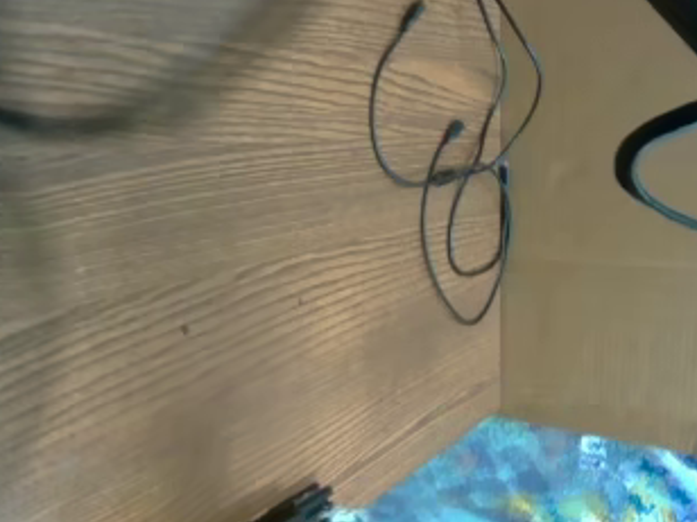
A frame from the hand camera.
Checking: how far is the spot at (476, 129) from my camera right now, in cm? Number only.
86.8

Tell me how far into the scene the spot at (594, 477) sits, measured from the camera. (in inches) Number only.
37.2

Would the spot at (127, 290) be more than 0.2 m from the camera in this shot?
yes

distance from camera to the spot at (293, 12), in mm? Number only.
588

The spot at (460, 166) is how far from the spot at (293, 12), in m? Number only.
0.317

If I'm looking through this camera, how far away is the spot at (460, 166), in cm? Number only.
84.1

